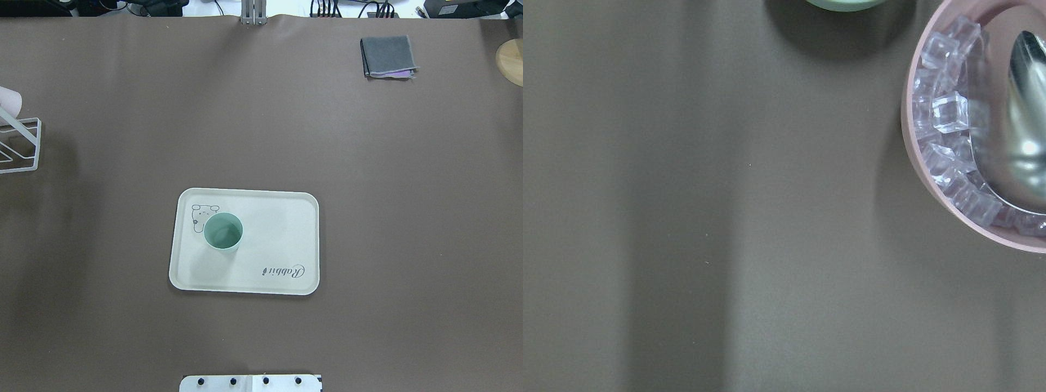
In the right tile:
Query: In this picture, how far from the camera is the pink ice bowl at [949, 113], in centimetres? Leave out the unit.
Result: 28.0
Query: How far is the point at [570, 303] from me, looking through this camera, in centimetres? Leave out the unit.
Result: 34.3
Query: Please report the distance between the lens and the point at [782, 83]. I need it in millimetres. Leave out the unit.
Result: 338
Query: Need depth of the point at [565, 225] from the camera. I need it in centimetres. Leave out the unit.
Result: 34.1
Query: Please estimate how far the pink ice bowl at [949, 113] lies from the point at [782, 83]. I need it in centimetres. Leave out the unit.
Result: 14.3
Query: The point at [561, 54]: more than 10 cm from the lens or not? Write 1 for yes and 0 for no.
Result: 1
